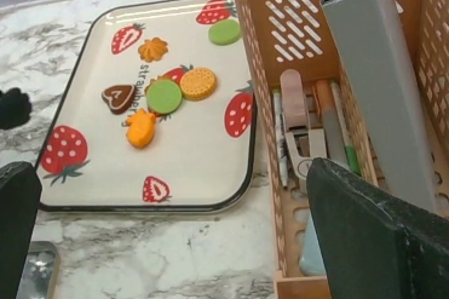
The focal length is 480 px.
<question>From the camera's perspective, should a hand pushing the grey folder sideways toward the gripper start on its right or left side?</question>
<answer>right</answer>
<question>Once the picture is given a quarter turn to the left, is the orange fish cookie at (200, 81) positioned lower or higher than the grey folder?</question>
<answer>lower</answer>
<question>A robot ignoring depth compares the image sizes of the grey folder and the green cookie at (165, 96). Would it overestimate or underestimate the true size of the green cookie at (165, 96) relative to the grey folder?</question>
<answer>underestimate</answer>
<question>After exchanging the positions of the green cookie at (165, 96) and the grey folder, would the camera see the grey folder as the nearer of the two?</question>
<answer>no</answer>
